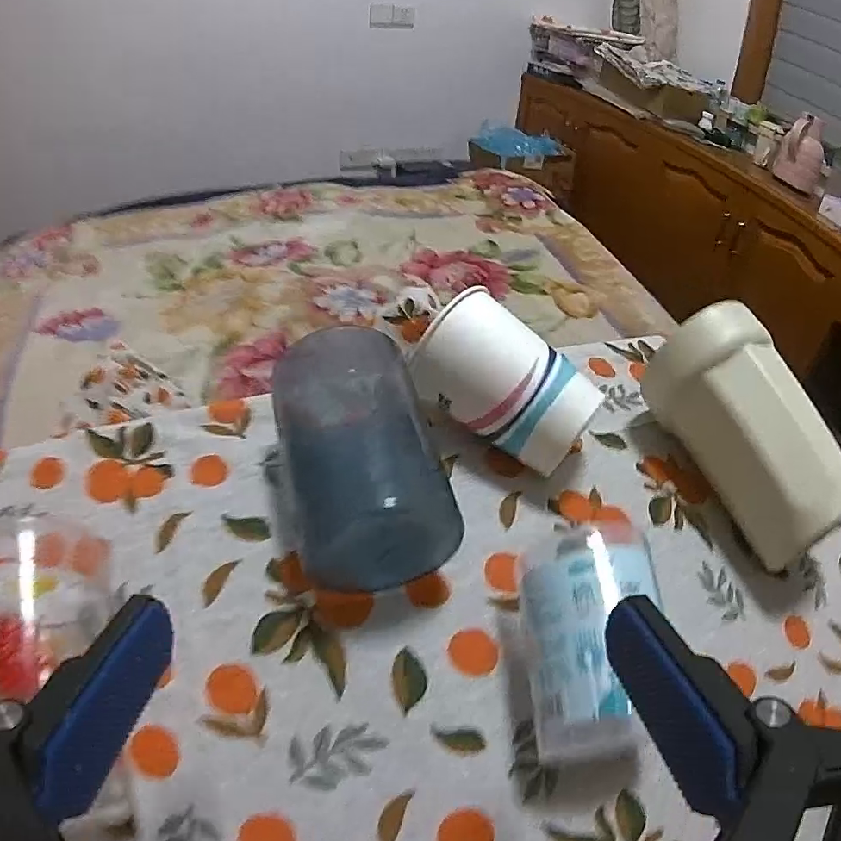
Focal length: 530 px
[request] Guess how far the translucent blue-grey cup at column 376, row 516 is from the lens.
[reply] 18.4 centimetres.
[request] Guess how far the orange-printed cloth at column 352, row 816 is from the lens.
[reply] 15.7 centimetres.
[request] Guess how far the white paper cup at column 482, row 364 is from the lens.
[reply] 24.5 centimetres.
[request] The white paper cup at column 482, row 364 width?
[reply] 5.8 centimetres.
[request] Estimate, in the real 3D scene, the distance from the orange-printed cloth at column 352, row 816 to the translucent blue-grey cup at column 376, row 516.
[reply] 11.2 centimetres.
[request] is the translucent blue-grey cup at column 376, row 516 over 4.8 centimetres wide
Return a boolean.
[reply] True
